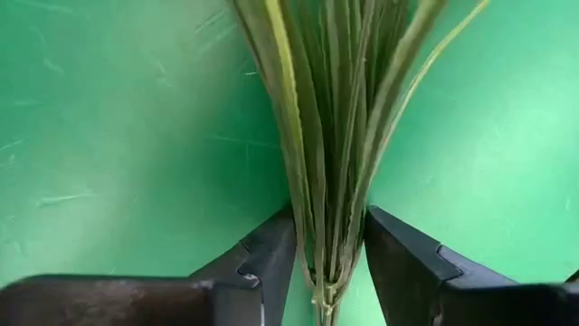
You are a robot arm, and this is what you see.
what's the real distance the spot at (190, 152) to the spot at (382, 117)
It's about 6.0 cm.
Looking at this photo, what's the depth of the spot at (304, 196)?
That's 9.6 cm.
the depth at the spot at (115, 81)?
The spot at (115, 81) sits about 8.2 cm away.
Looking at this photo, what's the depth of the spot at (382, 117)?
9.0 cm from the camera.
